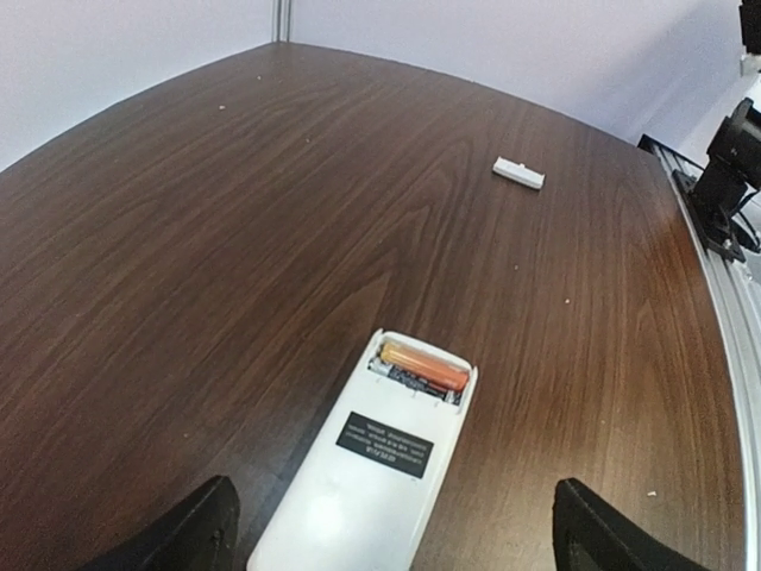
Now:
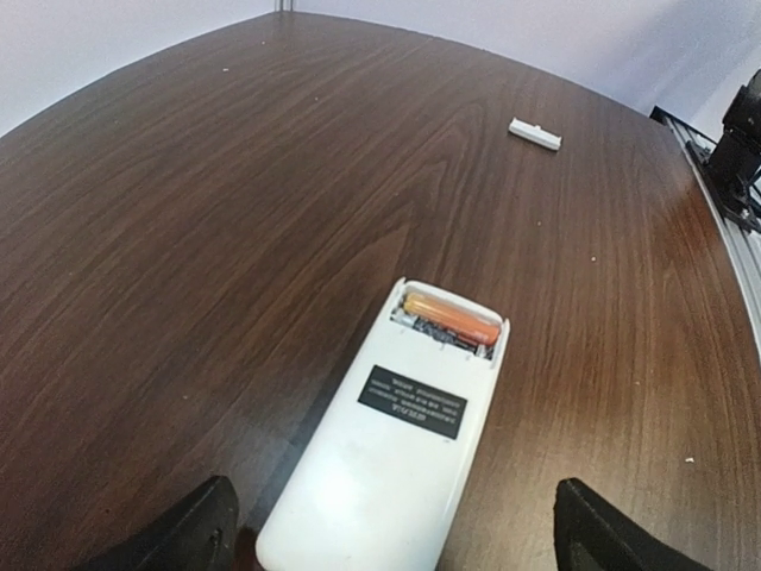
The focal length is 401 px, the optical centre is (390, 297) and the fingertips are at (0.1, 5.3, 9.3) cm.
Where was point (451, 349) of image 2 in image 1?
[421, 396]
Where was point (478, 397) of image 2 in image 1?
[444, 441]
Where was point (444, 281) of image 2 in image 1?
[420, 329]
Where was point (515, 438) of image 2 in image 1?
[480, 475]
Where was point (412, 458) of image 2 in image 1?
[382, 494]
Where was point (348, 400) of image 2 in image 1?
[328, 442]
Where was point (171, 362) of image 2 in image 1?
[172, 403]
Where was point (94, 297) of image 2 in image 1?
[100, 340]
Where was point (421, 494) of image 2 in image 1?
[389, 526]
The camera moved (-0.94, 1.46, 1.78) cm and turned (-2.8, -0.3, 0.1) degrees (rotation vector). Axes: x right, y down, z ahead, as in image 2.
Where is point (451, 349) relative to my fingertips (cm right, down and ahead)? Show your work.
In image 1: (421, 396)
Lens distortion: small
Without the rotation = (421, 396) rotated by (2.8, 0.3, -0.1) degrees = (423, 375)
Parallax in x = 423 - 451 = -28 px
Pixels from centre = 423 - 390 = 33 px
Depth = (focal length * move right - pixels from centre * move ahead) / parallax = (401 * (-0.94) - 33 * 1.78) / (-28) = (-376.94 - 58.74) / (-28) = -435.68 / (-28) = 15.6 cm
Right of the camera = (x - centre x) * depth / focal length = (451 - 390) * 15.6 / 401 = 2.4 cm
Down from the camera = (y - centre y) * depth / focal length = (349 - 297) * 15.6 / 401 = 2.0 cm
From the fingertips = (right, down, depth) - fingertips = (2.4, 2.0, 15.6) - (0.1, 5.3, 9.3) = (2.3, -3.3, 6.3) cm
Between the fingers? no
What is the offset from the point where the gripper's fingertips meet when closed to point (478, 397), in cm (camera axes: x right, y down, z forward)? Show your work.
In image 1: (444, 441)
Lens distortion: small
Without the rotation = (444, 441) rotated by (2.8, 0.3, -0.1) degrees = (445, 419)
Parallax in x = 445 - 478 = -33 px
Pixels from centre = 445 - 390 = 55 px
Depth = (focal length * move right - pixels from centre * move ahead) / parallax = (401 * (-0.94) - 55 * 1.78) / (-33) = (-376.94 - 97.9) / (-33) = -474.84 / (-33) = 14.4 cm
Right of the camera ~ 3.3 cm
Down from the camera ~ 3.8 cm
From the fingertips = (right, down, depth) - fingertips = (3.3, 3.8, 14.4) - (0.1, 5.3, 9.3) = (3.2, -1.5, 5.1) cm
Between the fingers? no
